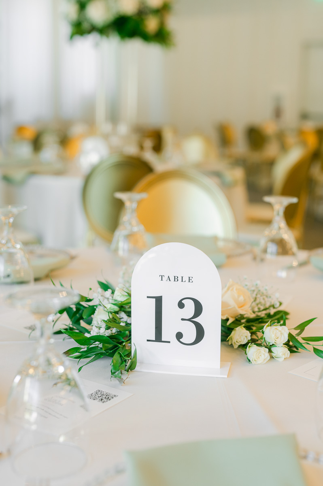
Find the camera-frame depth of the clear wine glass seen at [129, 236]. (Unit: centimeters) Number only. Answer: 150.9
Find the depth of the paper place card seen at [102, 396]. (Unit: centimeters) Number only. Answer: 104.2
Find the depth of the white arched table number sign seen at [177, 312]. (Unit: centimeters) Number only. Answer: 110.8
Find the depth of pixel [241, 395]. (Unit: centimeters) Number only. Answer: 104.9
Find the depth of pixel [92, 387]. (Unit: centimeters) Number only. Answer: 105.9
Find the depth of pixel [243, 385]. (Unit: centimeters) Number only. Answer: 107.0
